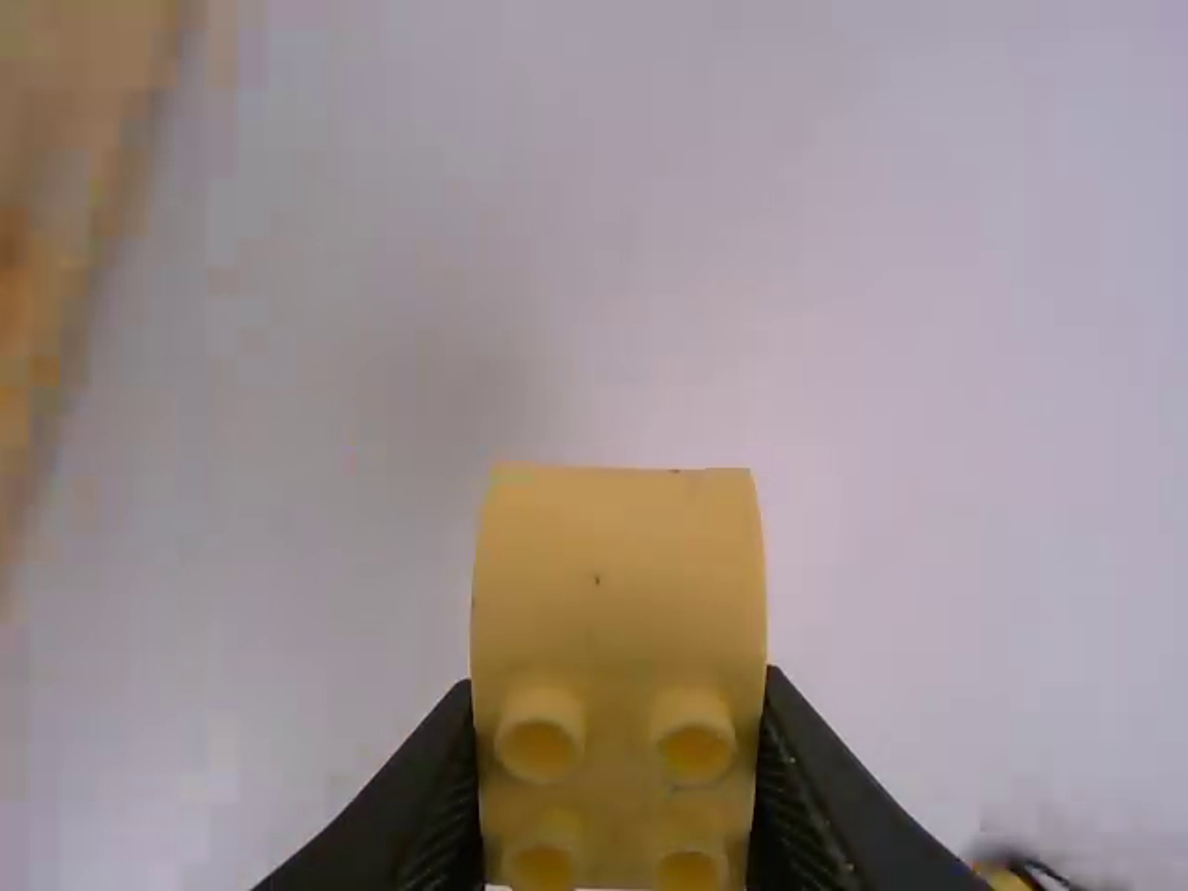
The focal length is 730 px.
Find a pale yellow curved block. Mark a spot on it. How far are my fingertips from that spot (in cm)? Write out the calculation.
Where the fingertips would meet: at (613, 715), depth ~ 9.5 cm
Pale yellow curved block: at (620, 617), depth ~ 7.7 cm
Forward = object depth - fingertip depth = 7.7 - 9.5 = -1.8 cm
Right of the fingertips ~ 0.1 cm
Down from the fingertips ~ -1.7 cm
Total distance = sqrt(forward**2 + right**2 + down**2) = sqrt((-1.8)**2 + 0.1**2 + (-1.7)**2) = 2.5 cm
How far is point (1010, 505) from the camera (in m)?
0.211
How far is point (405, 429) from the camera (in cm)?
17.1
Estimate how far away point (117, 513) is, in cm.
16.3
